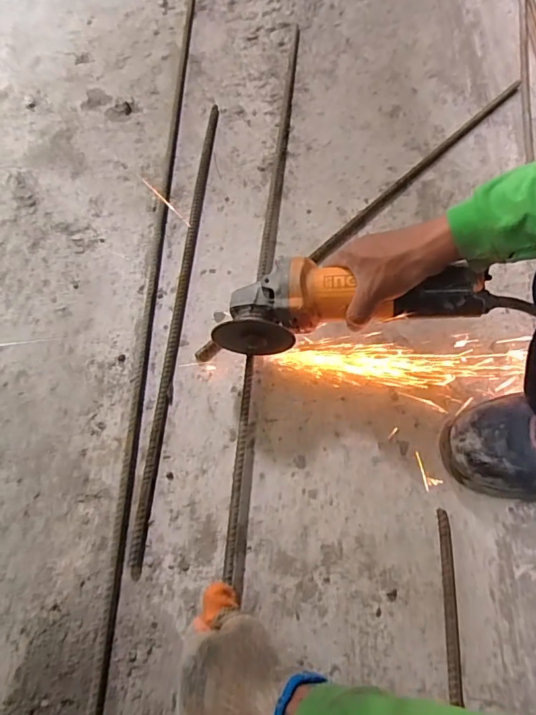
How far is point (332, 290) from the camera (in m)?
0.476
